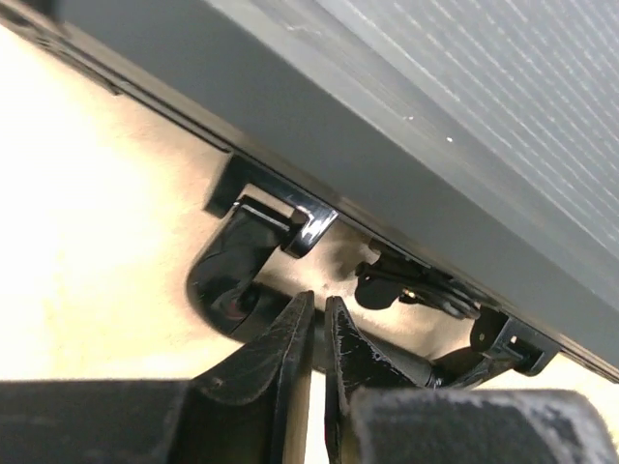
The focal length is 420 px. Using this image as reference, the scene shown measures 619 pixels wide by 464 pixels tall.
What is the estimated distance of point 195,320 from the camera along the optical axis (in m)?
0.17

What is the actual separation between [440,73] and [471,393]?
5.3 cm

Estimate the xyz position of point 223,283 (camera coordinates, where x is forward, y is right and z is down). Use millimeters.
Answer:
(142, -28, 17)

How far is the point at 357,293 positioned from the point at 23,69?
5.23 inches

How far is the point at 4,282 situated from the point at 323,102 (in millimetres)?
135

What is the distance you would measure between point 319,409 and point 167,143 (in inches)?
5.11

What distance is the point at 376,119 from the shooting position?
6.5 centimetres

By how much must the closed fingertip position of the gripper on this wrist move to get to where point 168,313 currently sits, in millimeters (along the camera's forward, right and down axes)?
(14, -57, 6)

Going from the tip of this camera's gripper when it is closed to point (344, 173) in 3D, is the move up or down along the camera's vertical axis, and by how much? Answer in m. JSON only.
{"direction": "up", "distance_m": 0.035}

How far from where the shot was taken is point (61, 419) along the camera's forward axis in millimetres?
33

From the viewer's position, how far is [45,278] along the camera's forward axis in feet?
0.48

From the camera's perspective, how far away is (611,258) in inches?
3.55

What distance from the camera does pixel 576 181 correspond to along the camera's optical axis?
8.2 centimetres

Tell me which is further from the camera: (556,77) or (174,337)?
(174,337)

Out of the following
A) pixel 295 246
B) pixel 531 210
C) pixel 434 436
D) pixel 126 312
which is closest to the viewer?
pixel 434 436

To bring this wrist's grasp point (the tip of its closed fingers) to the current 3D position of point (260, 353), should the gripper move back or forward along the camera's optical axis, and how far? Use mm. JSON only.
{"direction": "back", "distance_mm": 58}

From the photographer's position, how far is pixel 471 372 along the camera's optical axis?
0.18m

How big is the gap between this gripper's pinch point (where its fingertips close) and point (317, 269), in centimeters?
3.1

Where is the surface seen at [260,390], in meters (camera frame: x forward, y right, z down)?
(0.072, -0.008, 0.027)

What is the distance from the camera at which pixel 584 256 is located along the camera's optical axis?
8.7cm

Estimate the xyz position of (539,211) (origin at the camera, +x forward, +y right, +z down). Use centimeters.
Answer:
(8.0, 4.6, -0.4)

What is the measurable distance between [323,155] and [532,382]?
22.9 centimetres

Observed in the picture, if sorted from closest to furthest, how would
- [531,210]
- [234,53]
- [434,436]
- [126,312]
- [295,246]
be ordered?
[434,436], [234,53], [531,210], [295,246], [126,312]

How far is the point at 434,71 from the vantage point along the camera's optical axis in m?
0.07

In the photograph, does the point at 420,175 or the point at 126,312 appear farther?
the point at 126,312

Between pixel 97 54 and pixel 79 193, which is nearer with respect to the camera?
pixel 97 54

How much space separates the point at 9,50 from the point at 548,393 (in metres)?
0.16
